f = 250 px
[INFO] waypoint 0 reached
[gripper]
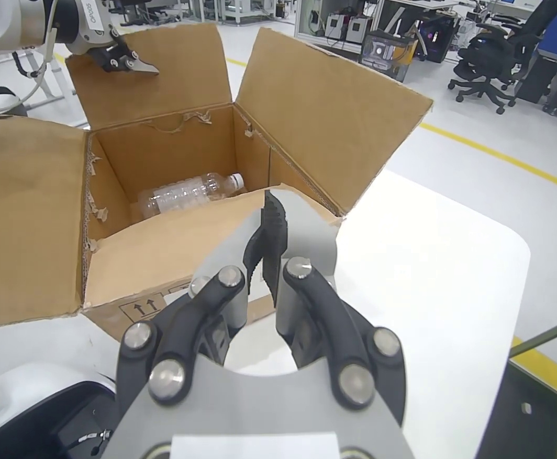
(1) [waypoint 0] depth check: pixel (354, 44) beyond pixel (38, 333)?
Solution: Yes.
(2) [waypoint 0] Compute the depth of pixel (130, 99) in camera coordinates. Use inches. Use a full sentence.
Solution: Pixel (130, 99) is at a depth of 13.7 inches.
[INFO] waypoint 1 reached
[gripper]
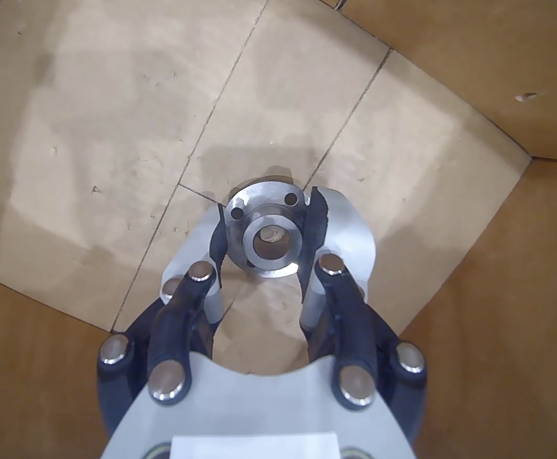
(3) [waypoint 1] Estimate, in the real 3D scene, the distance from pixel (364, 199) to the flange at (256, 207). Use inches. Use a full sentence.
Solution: Measured point to point, pixel (364, 199) and the flange at (256, 207) are 2.5 inches apart.
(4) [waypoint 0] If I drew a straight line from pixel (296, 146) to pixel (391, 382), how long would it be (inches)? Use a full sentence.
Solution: Measured in 3D, the distance from pixel (296, 146) to pixel (391, 382) is 11.4 inches.
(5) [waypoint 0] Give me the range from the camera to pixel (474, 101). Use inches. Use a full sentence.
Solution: The range from the camera to pixel (474, 101) is 92.4 inches.
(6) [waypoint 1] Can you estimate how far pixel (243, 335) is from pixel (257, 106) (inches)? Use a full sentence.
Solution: Between pixel (257, 106) and pixel (243, 335), the distance is 5.7 inches.
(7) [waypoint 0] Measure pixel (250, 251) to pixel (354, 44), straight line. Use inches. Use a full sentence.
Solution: Pixel (250, 251) and pixel (354, 44) are 143.8 inches apart.
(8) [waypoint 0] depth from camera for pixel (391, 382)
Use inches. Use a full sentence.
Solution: The depth of pixel (391, 382) is 2.5 inches.
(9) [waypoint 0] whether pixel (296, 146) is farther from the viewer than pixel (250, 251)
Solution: Yes.
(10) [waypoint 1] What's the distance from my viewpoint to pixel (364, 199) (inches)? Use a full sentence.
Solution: Measured from the camera, pixel (364, 199) is 5.7 inches away.
